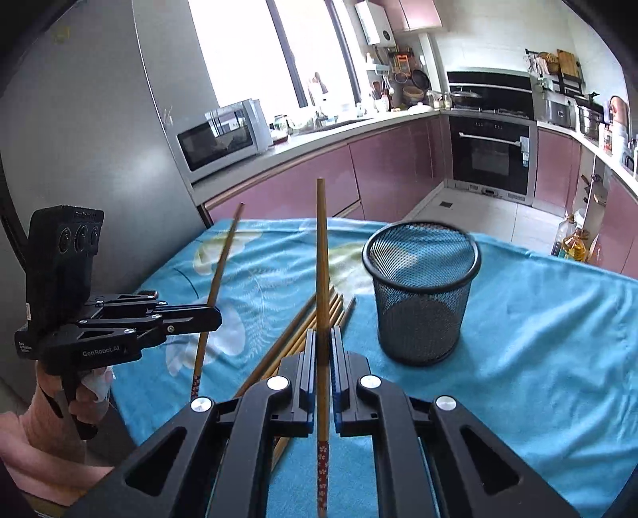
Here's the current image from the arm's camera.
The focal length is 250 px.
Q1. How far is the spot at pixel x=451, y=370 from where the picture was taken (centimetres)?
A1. 18.0cm

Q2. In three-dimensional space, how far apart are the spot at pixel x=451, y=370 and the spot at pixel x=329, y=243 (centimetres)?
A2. 26.0cm

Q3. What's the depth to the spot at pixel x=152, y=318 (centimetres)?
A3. 13.5cm

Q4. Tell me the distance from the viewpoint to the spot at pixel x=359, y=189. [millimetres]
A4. 1180mm

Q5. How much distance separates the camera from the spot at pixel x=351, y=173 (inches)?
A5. 43.4in

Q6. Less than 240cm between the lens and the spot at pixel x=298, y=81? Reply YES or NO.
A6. YES

